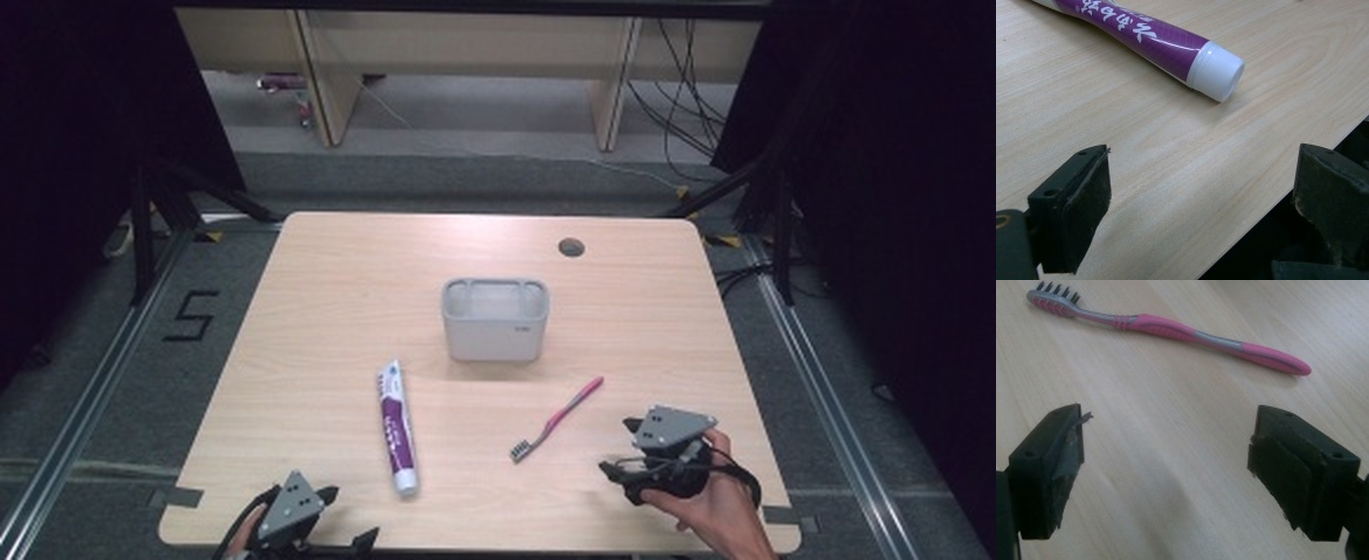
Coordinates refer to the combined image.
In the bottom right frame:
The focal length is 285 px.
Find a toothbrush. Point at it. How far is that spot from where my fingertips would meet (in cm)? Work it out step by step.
Where the fingertips would meet: pixel (1163, 420), depth ≈ 11.2 cm
Toothbrush: pixel (1158, 326), depth ≈ 17.9 cm
Forward = object depth - fingertip depth = 17.9 - 11.2 = 6.7 cm
Right of the fingertips ≈ 0.2 cm
Down from the fingertips ≈ -5.5 cm
Total distance = sqrt(forward^2 + right^2 + down^2) = sqrt(6.7^2 + 0.2^2 + (-5.5)^2) = 8.7 cm
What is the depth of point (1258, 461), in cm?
9.6
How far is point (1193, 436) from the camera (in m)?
0.160
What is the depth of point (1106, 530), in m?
0.133
